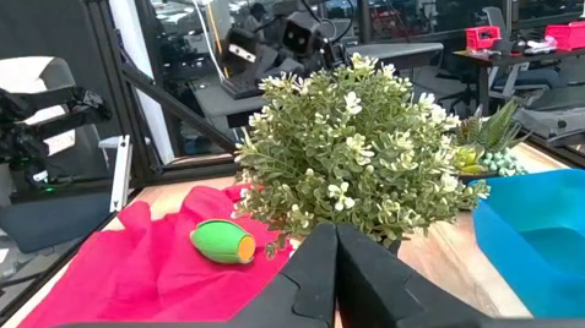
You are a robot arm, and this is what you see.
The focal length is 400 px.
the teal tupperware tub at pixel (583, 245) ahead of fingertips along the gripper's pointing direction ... 0.249m
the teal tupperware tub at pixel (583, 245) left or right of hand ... Right
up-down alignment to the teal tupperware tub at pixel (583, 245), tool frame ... Down: 0.152m
